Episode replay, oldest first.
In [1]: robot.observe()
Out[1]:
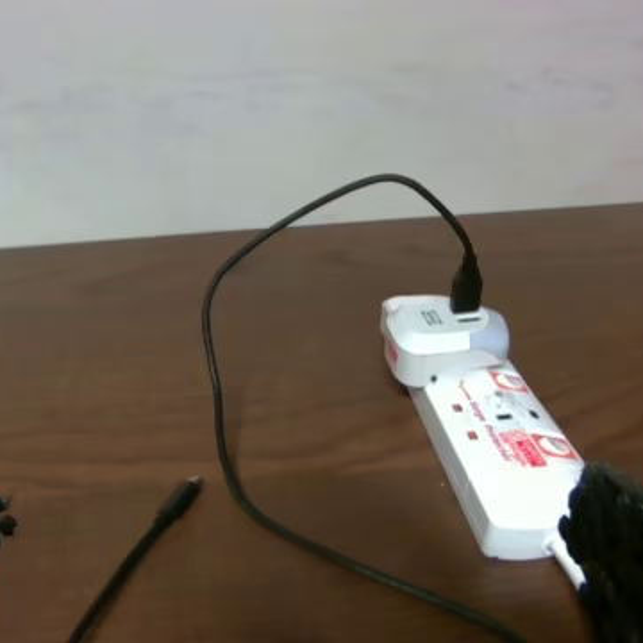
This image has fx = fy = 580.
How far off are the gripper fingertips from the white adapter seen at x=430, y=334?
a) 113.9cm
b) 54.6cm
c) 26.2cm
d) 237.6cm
c) 26.2cm
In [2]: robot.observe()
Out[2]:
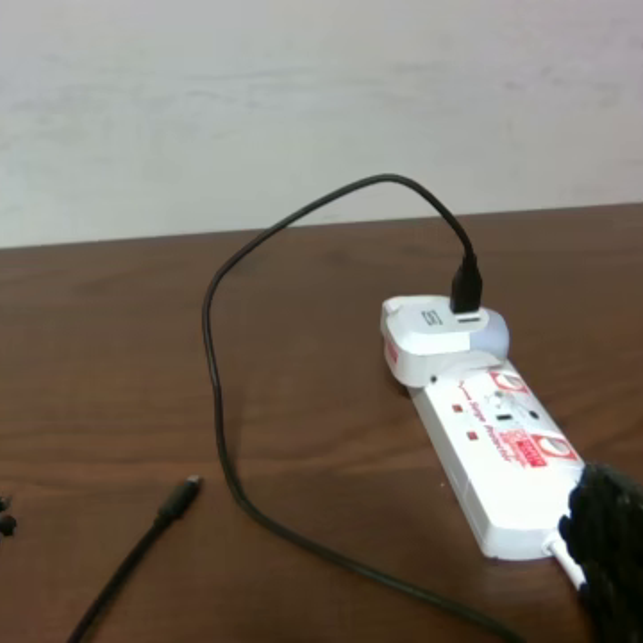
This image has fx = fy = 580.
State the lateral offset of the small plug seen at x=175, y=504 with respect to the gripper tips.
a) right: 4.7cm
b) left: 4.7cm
b) left: 4.7cm
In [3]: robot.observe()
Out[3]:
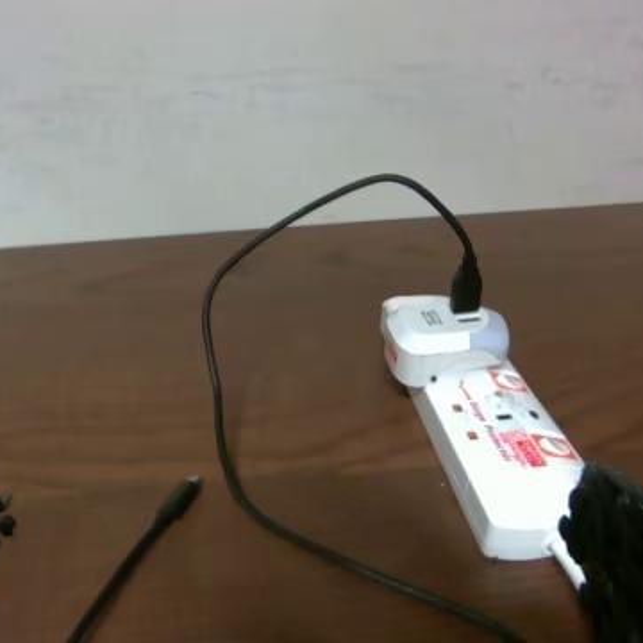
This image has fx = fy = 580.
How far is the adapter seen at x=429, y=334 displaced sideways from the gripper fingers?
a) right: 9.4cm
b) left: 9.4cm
a) right: 9.4cm
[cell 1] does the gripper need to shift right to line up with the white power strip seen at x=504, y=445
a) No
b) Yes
b) Yes
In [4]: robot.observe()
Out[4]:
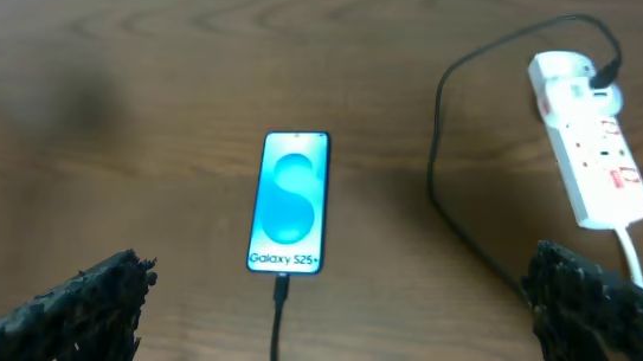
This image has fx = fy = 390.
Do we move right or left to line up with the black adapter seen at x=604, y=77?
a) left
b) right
b) right
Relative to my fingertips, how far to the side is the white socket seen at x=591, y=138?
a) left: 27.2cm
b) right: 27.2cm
b) right: 27.2cm
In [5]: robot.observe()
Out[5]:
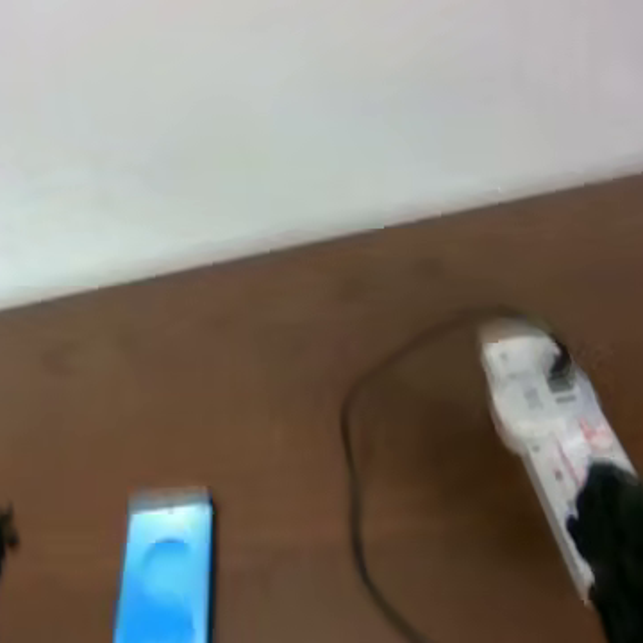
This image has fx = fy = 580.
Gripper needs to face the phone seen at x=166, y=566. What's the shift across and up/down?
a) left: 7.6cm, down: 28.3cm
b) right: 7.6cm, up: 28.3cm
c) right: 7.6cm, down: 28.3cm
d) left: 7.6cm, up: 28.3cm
a) left: 7.6cm, down: 28.3cm
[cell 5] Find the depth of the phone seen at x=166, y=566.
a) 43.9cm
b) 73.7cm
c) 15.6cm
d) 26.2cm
a) 43.9cm
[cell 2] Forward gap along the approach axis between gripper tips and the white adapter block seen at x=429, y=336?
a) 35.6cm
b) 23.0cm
b) 23.0cm
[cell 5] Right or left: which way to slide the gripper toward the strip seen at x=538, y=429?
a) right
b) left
a) right
